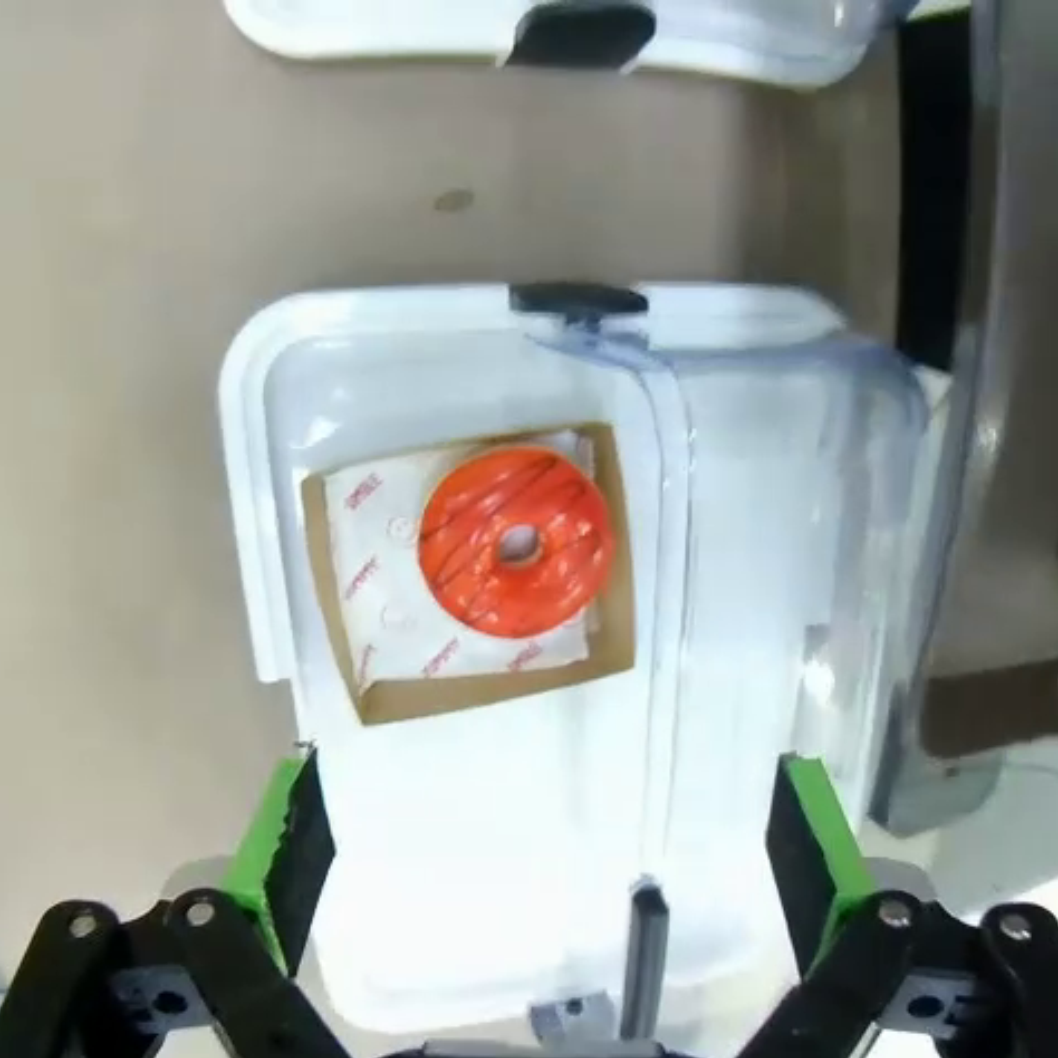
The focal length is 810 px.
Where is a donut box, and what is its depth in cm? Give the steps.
Position in the image: (409, 659)
Edge pixels: (319, 600), (631, 543)
Span in the image = sqrt((631 - 319)^2 + (600 - 543)^2) = 317 px
Actual span ≈ 14.9 cm
Distance = focal length * actual span / span in the image = 810 * 14.9 / 317 = 38.1 cm
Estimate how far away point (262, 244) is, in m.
0.329
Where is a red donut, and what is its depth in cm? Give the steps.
Position in the image: (514, 541)
Edge pixels: (420, 542), (612, 542)
Span in the image = 612 - 420 = 192 px
Actual span ≈ 8.7 cm
Distance = focal length * actual span / span in the image = 810 * 8.7 / 192 = 36.7 cm
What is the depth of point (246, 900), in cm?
9.6
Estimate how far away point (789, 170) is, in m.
0.364
